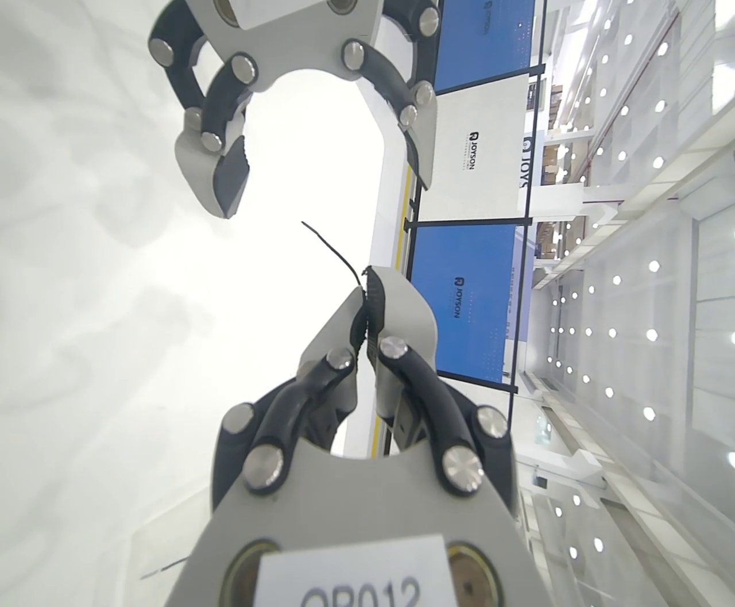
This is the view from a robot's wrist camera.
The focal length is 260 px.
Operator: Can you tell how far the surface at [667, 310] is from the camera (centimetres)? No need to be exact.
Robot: 350
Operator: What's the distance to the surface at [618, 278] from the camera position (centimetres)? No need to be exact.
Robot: 445
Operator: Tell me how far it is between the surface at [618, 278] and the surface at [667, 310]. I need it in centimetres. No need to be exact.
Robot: 108
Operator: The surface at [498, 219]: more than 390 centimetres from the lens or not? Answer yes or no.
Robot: No
